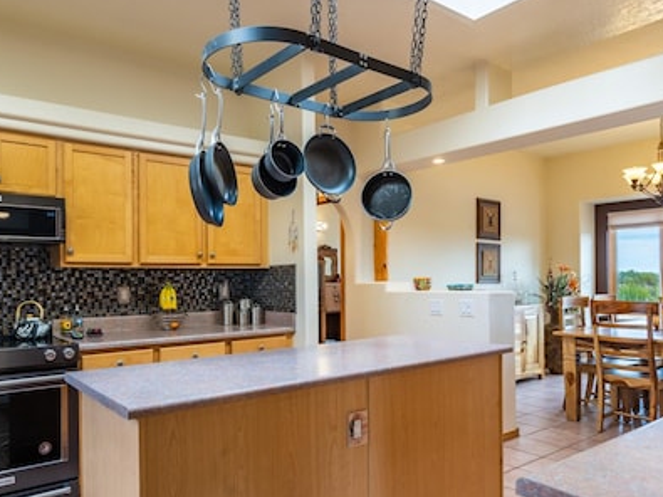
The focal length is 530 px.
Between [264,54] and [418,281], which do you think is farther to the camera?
[418,281]

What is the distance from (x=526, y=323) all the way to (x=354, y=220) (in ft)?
8.41

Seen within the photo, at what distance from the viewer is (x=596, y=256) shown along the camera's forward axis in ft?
25.1

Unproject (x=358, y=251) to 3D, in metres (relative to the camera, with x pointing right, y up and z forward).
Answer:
(0.26, -0.03, 5.31)

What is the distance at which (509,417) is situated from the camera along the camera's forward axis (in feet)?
13.8

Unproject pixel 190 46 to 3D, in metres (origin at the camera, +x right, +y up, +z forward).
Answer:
(-0.97, 1.38, 3.65)

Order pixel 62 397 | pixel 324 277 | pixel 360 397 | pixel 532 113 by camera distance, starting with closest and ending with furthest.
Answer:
pixel 360 397 → pixel 62 397 → pixel 532 113 → pixel 324 277

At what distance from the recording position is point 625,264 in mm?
7485

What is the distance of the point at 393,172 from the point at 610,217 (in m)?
6.13

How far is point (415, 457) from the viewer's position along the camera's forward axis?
7.33ft

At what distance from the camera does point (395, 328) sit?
478cm

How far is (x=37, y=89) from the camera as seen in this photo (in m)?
3.41

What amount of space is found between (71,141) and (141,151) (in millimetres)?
463

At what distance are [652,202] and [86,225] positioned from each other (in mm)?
6870

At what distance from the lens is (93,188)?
3.41 meters

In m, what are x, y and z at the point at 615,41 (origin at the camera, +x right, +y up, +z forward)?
(1.92, 1.40, 3.83)

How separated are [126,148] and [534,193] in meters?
5.90

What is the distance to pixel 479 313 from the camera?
13.5ft

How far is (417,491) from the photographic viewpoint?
2.24m

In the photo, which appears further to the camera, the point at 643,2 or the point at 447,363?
the point at 643,2

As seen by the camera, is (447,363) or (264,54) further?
(264,54)

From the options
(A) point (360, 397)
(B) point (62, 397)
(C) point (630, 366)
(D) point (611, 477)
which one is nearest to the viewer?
(D) point (611, 477)

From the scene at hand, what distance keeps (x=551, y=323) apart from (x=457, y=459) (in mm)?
5154
